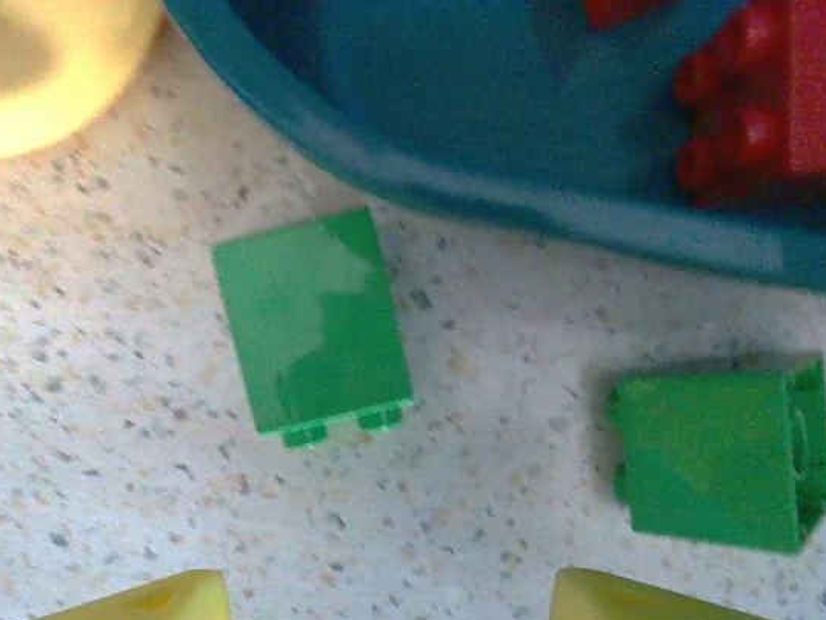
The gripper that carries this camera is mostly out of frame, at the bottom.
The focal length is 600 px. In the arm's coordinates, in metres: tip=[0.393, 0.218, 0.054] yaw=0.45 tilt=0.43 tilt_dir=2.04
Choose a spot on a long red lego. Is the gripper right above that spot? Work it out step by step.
Long red lego: pixel (774, 91)
Going straight down, the gripper lands at: (389, 526)
Offset right in the image ≈ 0.062 m
Offset up in the image ≈ 0.079 m
Image right, in the arm's axes = (cos(yaw), sin(yaw)) = (cos(0.45), sin(0.45)) = (0.900, 0.435)
Image up, in the arm's axes = (-sin(yaw), cos(yaw)) = (-0.435, 0.900)
Move = offset right × image right + offset up × image up = 0.062 × (0.900, 0.435) + 0.079 × (-0.435, 0.900) = (0.021, 0.098) m
Goal = tip + move = (0.393, 0.218) + (0.021, 0.098) = (0.414, 0.316) m
Distance to move = √(0.021² + 0.098²) = 0.100 m
Lined up (within 0.02 m)? 0.100 ≥ 0.02, so no
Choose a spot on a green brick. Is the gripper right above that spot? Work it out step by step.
Green brick: pixel (726, 453)
Going straight down, the gripper lands at: (389, 526)
Offset right in the image ≈ 0.059 m
Offset up in the image ≈ 0.019 m
Image right, in the arm's axes = (cos(yaw), sin(yaw)) = (cos(0.45), sin(0.45)) = (0.900, 0.435)
Image up, in the arm's axes = (-sin(yaw), cos(yaw)) = (-0.435, 0.900)
Move = offset right × image right + offset up × image up = 0.059 × (0.900, 0.435) + 0.019 × (-0.435, 0.900) = (0.045, 0.043) m
Goal = tip + move = (0.393, 0.218) + (0.045, 0.043) = (0.438, 0.261) m
Distance to move = √(0.045² + 0.043²) = 0.062 m
Lined up (within 0.02 m)? 0.062 ≥ 0.02, so no
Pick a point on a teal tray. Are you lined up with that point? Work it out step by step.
Teal tray: pixel (494, 111)
Going straight down, the gripper lands at: (389, 526)
Offset right in the image ≈ 0.023 m
Offset up in the image ≈ 0.088 m
Image right, in the arm's axes = (cos(yaw), sin(yaw)) = (cos(0.45), sin(0.45)) = (0.900, 0.435)
Image up, in the arm's axes = (-sin(yaw), cos(yaw)) = (-0.435, 0.900)
Move = offset right × image right + offset up × image up = 0.023 × (0.900, 0.435) + 0.088 × (-0.435, 0.900) = (-0.018, 0.089) m
Goal = tip + move = (0.393, 0.218) + (-0.018, 0.089) = (0.375, 0.307) m
Distance to move = √((-0.018)² + 0.089²) = 0.091 m
Lined up (within 0.02 m)? 0.091 ≥ 0.02, so no
